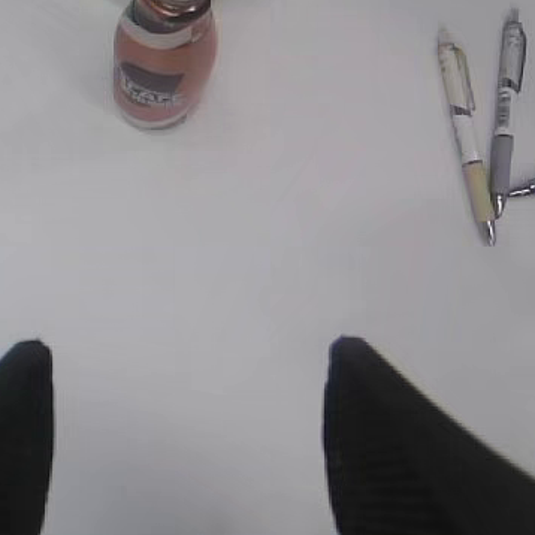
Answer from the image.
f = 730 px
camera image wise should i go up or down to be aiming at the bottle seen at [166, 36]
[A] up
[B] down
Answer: A
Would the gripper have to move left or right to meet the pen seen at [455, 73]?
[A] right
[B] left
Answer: A
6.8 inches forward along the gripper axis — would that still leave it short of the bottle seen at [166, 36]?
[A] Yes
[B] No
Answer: A
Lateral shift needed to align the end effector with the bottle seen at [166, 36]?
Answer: left: 0.3 inches
